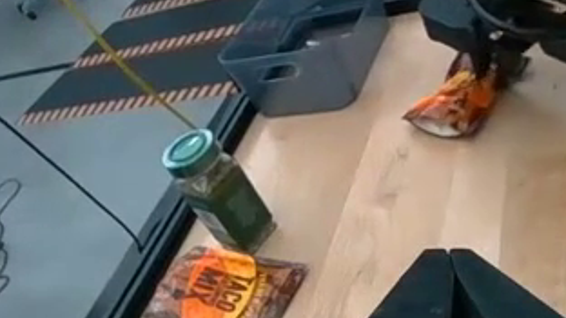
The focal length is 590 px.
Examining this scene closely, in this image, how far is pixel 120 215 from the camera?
2.37m

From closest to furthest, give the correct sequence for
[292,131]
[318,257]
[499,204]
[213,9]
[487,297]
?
[487,297]
[499,204]
[318,257]
[292,131]
[213,9]

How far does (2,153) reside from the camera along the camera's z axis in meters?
3.28

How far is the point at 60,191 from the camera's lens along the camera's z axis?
2.72 meters

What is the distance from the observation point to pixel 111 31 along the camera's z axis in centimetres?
405.5

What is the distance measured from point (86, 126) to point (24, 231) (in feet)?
2.30

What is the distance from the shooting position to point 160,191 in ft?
7.78

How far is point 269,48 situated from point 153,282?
322 mm

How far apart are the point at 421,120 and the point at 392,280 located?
173 mm

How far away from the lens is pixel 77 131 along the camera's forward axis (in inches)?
122.36

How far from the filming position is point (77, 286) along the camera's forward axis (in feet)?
7.07

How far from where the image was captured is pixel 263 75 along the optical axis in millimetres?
641

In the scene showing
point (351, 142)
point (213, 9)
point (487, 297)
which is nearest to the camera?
point (487, 297)

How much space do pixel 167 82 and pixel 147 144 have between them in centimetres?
51.0

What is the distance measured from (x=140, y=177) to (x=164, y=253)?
6.614ft

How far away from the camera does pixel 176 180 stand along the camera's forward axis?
0.48 metres

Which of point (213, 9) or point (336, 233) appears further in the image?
point (213, 9)

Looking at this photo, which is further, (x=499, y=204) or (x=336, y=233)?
(x=336, y=233)

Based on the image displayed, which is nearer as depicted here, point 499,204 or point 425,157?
point 499,204

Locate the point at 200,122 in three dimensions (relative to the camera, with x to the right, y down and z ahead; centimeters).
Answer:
(-34.1, -15.4, 264.5)

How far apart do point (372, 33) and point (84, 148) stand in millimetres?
2475

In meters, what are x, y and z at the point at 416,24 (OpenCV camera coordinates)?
(0.162, -0.163, 0.704)

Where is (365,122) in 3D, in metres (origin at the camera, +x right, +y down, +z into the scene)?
(0.085, -0.037, 0.596)
